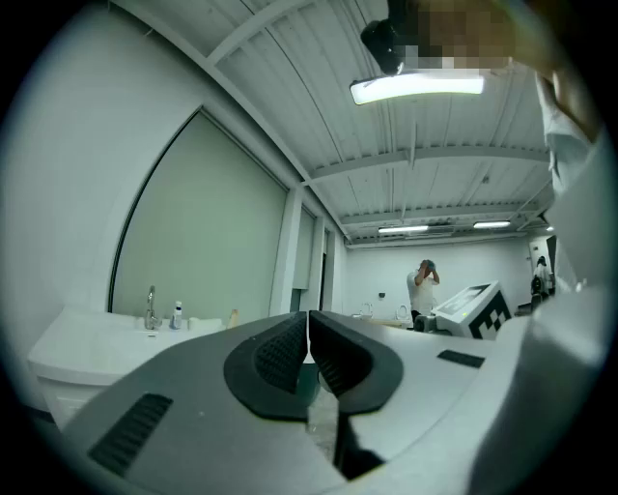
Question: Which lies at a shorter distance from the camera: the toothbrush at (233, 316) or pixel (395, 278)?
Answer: toothbrush at (233, 316)

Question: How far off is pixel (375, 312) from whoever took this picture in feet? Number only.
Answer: 11.6

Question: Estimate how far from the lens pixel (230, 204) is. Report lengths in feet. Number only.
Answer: 4.1

